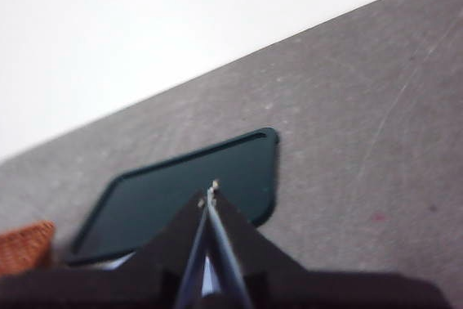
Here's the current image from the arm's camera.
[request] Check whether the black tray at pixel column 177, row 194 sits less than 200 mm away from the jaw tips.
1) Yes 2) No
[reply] 2) No
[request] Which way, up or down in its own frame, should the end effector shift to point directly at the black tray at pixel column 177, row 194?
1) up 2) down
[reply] 2) down
